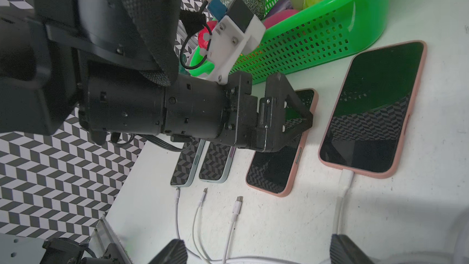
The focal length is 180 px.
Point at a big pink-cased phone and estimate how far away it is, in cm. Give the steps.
Location: (372, 109)
Opposite edges: (354, 172), (388, 45)
Size in pixels = √((388 - 354)² + (172 - 45)²) = 131 px
Physical size ≈ 14.7 cm
Depth = focal length · physical size / size in pixels = 180 · 14.7 / 131 = 20.2 cm
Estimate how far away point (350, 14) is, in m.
0.200
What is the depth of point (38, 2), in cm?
10.2
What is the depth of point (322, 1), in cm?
19.0
